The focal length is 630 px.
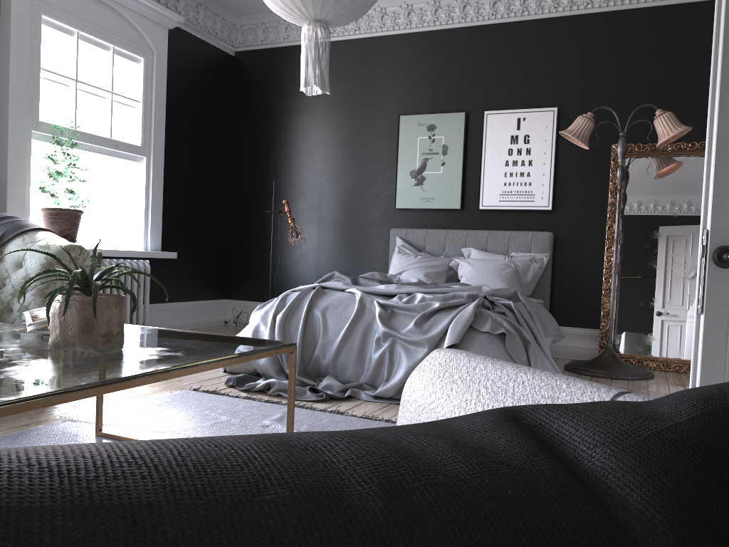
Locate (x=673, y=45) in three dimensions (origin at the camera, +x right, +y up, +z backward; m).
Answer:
(2.98, 2.33, -6.10)

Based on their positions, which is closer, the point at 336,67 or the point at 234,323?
the point at 336,67

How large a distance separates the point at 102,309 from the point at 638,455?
202 cm

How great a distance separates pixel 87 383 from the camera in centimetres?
165

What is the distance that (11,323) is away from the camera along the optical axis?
390 cm

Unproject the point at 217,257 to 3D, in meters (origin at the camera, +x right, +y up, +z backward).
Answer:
(-1.87, 0.37, -8.05)

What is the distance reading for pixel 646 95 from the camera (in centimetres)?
620

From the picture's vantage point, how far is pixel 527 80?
6661 millimetres

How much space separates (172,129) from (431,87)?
9.70 ft

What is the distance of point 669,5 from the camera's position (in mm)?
6106

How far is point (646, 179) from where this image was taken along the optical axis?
617cm

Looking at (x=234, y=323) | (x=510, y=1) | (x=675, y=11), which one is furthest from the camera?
(x=234, y=323)

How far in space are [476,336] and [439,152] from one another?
11.2ft

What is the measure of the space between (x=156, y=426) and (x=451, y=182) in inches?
181

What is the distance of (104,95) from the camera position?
20.1 ft

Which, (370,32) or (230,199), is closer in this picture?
(370,32)

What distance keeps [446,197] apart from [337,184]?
1379mm

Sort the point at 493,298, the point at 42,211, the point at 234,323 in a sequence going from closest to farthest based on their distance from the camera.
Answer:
1. the point at 493,298
2. the point at 42,211
3. the point at 234,323

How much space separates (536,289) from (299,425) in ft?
12.4

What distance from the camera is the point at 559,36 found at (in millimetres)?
6518

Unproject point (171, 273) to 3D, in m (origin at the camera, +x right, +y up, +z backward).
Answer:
(-2.23, 0.14, -7.28)

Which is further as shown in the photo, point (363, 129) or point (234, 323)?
point (234, 323)

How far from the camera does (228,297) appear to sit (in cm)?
825
